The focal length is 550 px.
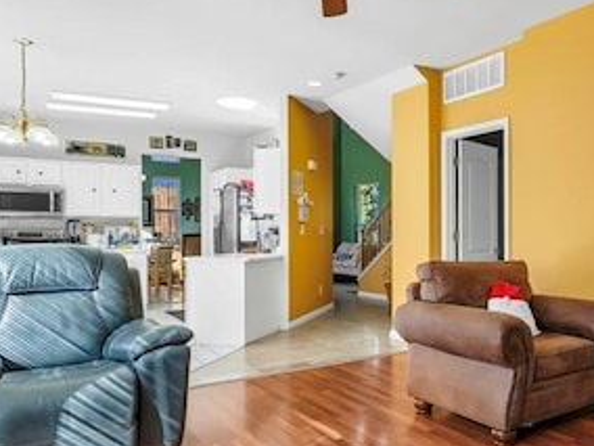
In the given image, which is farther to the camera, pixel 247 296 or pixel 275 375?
pixel 247 296

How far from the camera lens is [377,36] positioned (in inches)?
174

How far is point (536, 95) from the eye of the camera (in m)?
3.99

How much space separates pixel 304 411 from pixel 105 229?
588 cm

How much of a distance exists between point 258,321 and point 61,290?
287 cm

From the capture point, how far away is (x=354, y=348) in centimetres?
530

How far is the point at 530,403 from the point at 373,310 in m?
4.87

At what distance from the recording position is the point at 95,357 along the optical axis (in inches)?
124

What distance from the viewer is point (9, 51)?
215 inches

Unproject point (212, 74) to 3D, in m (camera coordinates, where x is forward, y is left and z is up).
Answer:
(5.77, 0.77, 1.46)

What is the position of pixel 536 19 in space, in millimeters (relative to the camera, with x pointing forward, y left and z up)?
(3849, -1780, 1513)

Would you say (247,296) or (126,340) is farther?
(247,296)

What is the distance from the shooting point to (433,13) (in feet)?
12.7

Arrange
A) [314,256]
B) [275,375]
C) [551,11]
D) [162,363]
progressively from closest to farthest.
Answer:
[162,363] < [551,11] < [275,375] < [314,256]

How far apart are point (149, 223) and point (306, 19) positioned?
23.4 feet

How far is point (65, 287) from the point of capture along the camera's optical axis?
10.7ft

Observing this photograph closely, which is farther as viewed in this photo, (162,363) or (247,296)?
(247,296)

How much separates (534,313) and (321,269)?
157 inches

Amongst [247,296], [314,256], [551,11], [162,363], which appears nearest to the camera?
[162,363]

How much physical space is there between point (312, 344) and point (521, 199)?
8.39ft

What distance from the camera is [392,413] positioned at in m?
3.39

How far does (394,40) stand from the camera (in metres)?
4.47

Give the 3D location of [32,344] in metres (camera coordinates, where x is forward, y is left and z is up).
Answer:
(3.10, 1.27, -0.61)
